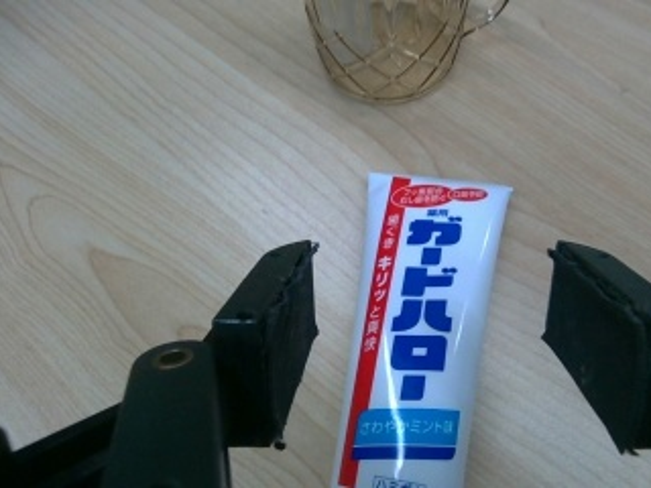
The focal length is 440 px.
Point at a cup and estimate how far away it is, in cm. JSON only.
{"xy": [387, 39], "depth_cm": 18.4}
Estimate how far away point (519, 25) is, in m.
0.232
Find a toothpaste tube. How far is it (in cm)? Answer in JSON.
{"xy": [434, 218], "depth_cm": 17.2}
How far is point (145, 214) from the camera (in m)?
0.197
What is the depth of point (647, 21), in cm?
23.1
